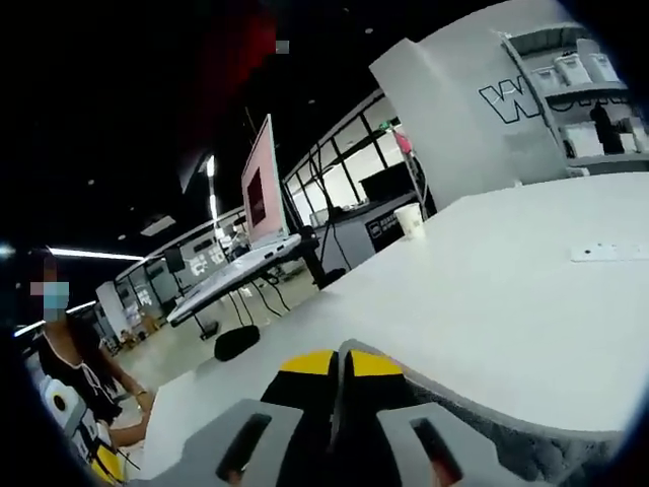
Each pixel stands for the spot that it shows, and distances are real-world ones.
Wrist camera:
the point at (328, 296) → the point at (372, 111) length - 376cm
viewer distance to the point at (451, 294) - 24cm
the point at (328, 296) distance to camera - 42cm
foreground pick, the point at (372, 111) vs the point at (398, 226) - the point at (398, 226)
